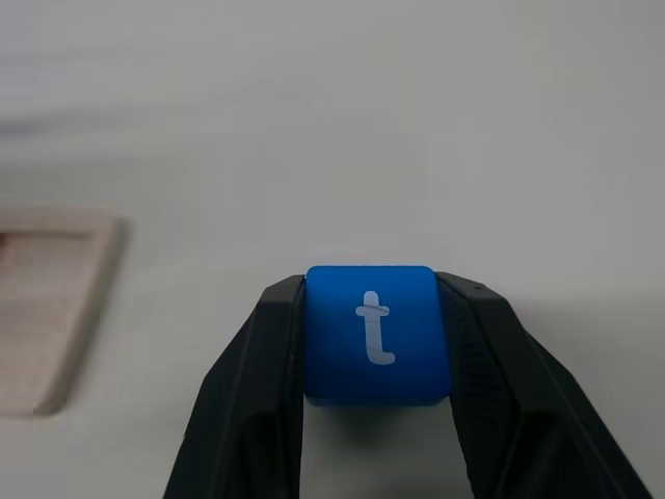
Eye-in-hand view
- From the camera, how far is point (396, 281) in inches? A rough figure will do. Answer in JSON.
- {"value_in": 4}
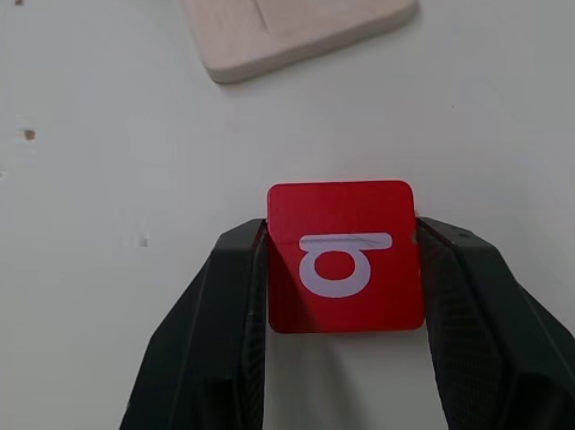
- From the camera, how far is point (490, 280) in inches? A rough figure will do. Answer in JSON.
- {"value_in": 3}
